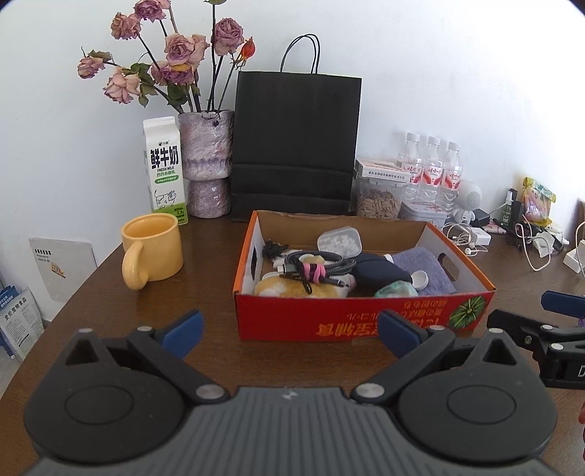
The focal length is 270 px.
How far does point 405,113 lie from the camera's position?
0.588 m

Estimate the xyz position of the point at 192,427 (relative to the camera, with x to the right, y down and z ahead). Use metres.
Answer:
(-0.020, 0.038, 0.045)

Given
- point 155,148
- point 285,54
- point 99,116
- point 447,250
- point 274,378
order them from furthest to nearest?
point 99,116
point 285,54
point 155,148
point 447,250
point 274,378

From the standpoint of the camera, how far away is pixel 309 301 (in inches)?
10.54

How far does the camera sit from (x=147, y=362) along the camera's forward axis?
0.229 feet

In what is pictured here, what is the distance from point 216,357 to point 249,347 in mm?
40

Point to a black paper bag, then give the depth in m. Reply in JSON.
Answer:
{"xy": [296, 146], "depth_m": 0.536}

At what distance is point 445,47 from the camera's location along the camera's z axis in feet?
1.607

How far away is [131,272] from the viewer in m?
0.318

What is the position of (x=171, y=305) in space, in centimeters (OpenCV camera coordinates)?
(-16.4, 8.3, 34.4)

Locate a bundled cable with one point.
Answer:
[314, 269]

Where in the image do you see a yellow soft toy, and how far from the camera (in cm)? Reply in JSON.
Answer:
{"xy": [281, 287], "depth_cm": 30.7}

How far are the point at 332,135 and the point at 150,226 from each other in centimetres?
38.8

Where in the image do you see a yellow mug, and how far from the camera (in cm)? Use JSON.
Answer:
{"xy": [151, 249], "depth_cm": 35.9}

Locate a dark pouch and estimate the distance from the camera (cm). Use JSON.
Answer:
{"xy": [376, 273], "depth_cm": 33.6}

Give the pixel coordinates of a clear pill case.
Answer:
[339,238]

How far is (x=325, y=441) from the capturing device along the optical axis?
0.043 metres

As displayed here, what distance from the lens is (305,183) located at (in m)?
0.568

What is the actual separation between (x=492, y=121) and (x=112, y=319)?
98.3cm

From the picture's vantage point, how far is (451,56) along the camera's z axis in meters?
0.500

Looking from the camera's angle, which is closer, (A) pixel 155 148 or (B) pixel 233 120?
(A) pixel 155 148

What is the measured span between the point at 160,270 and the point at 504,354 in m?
0.416

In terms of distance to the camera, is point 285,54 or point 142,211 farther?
point 142,211
